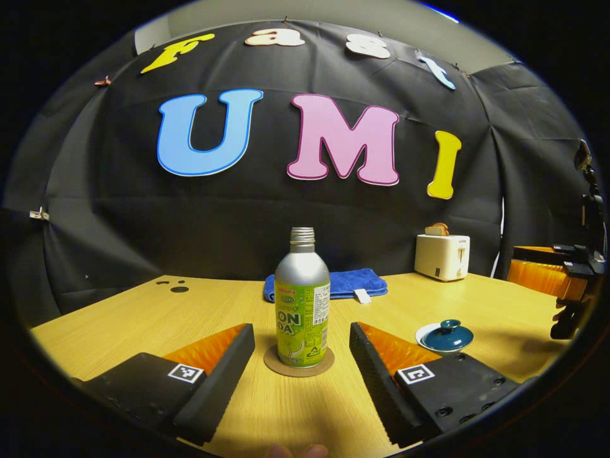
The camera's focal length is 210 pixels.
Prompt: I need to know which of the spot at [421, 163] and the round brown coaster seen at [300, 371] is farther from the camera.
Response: The spot at [421, 163] lies farther out.

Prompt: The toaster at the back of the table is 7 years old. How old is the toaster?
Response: The toaster is 7 years old.

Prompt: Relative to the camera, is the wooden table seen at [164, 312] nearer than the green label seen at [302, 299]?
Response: nope

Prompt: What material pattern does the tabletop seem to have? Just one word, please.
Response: Woodgrain

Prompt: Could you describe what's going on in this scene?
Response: A gripper with two black and orange jaws is reaching towards a metal bottle standing on a table. Behind it are a folded cloth, a toaster with bread in it and a small dish with a lid. A dark curtain at the back is decorated with big colourful letters.

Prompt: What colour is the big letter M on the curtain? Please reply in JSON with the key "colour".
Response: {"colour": "pink"}

